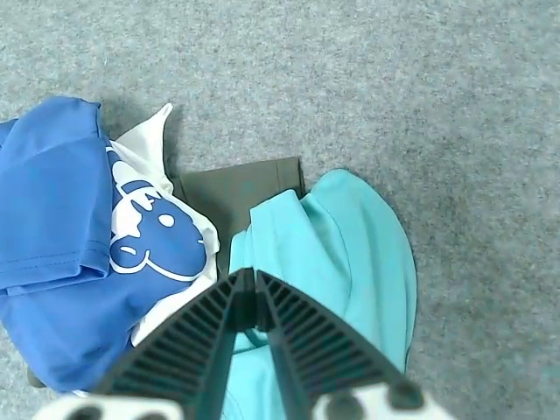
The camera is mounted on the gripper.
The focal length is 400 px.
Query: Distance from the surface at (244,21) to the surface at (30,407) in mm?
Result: 354 mm.
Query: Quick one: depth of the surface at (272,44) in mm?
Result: 323 mm.
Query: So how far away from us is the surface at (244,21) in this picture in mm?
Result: 328 mm.
